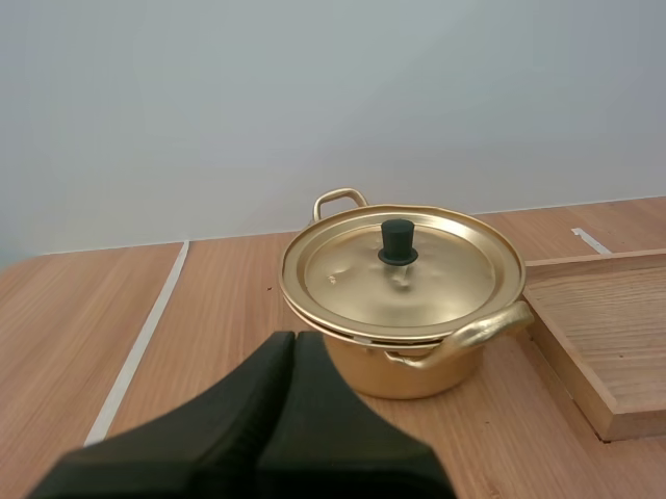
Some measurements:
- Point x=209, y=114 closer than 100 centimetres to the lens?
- Yes.
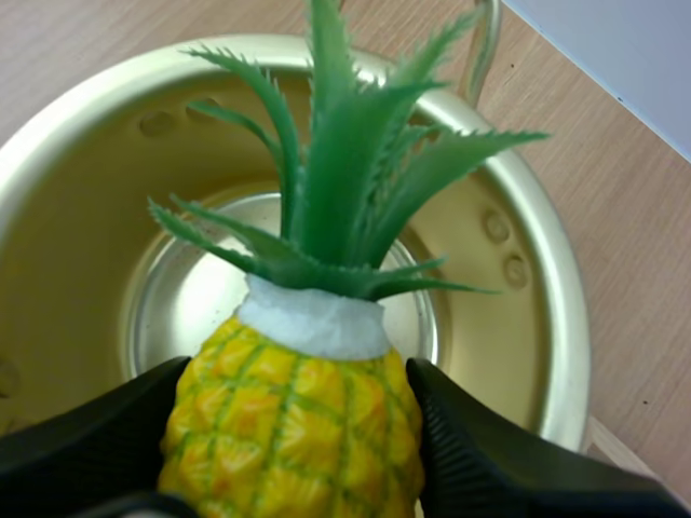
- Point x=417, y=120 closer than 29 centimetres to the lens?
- Yes.
